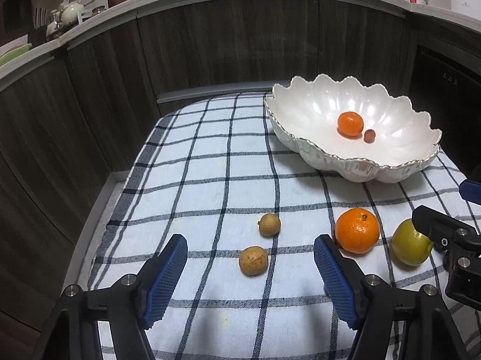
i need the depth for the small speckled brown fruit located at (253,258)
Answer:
17.7 cm
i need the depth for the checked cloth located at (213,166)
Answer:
30.0 cm
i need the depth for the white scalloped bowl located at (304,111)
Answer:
37.4 cm
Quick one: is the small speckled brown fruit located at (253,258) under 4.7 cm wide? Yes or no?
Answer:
yes
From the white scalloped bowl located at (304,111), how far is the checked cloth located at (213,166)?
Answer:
20.1 cm
